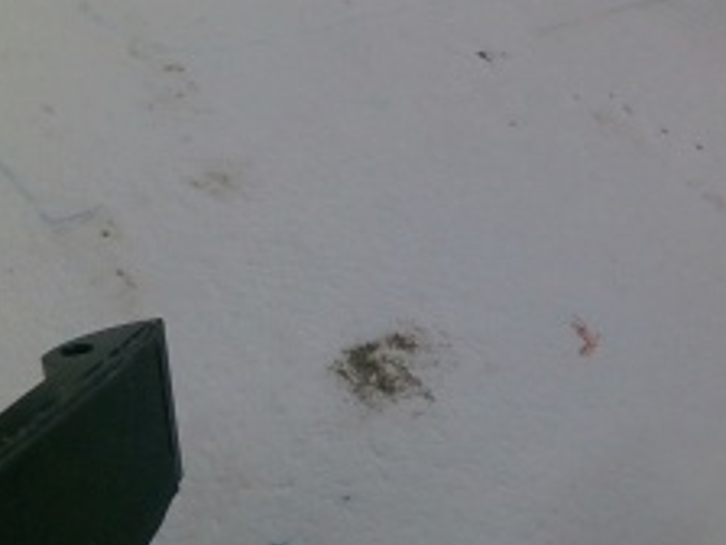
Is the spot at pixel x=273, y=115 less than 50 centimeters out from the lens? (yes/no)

Yes.

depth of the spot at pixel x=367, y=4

28.6 centimeters.

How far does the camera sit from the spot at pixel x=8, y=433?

6.5 centimeters.

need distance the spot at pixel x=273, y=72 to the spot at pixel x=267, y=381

12.3 centimeters.

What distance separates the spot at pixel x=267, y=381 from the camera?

15.6 centimeters.

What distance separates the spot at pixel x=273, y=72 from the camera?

24.0 centimeters.

